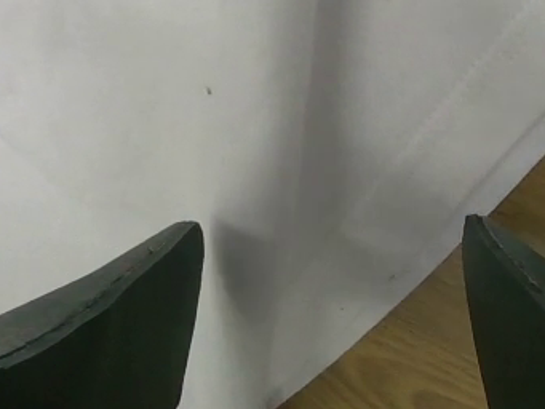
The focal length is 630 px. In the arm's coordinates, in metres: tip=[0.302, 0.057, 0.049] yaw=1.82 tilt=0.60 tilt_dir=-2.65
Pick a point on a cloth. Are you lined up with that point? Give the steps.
Cloth: at (294, 7)
Spot straight below the gripper: (351, 191)
Error right in the picture ≈ -0.013 m
Error up in the picture ≈ 0.050 m
Picture right, in the arm's axes = (cos(yaw), sin(yaw)) = (cos(1.82), sin(1.82)) = (-0.247, 0.969)
Picture up, in the arm's axes = (-sin(yaw), cos(yaw)) = (-0.969, -0.247)
Move = error right × picture right + error up × picture up = -0.013 × (-0.247, 0.969) + 0.050 × (-0.969, -0.247) = (-0.045, -0.025) m
Goal = tip + move = (0.302, 0.057) + (-0.045, -0.025) = (0.257, 0.032) m
Length of the move = √((-0.045)² + (-0.025)²) = 0.051 m
Lined up (within 0.02 m)? 0.051 ≥ 0.02, so no
